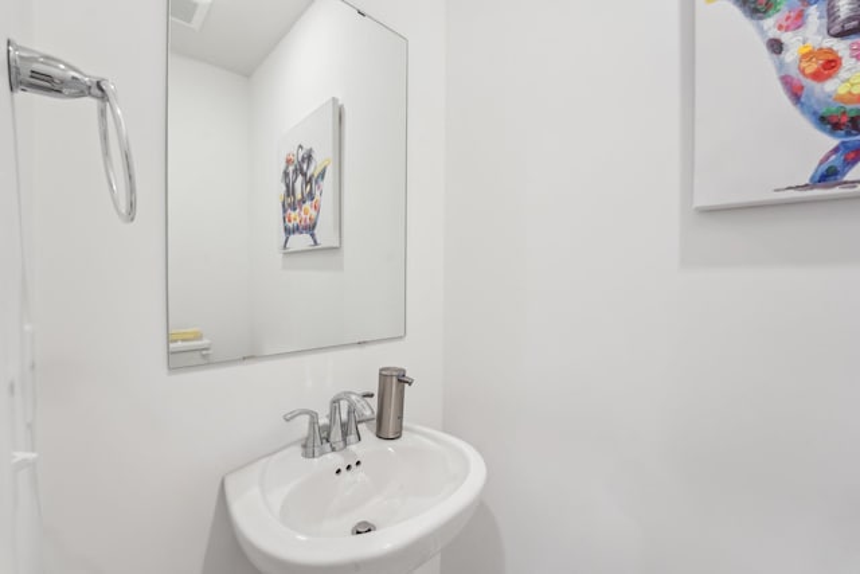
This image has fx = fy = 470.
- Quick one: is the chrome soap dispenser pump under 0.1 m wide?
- Yes
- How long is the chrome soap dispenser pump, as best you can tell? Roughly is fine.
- 0.17 m
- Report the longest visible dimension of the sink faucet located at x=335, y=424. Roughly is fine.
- 0.19 m
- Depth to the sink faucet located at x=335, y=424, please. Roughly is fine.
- 1.04 m
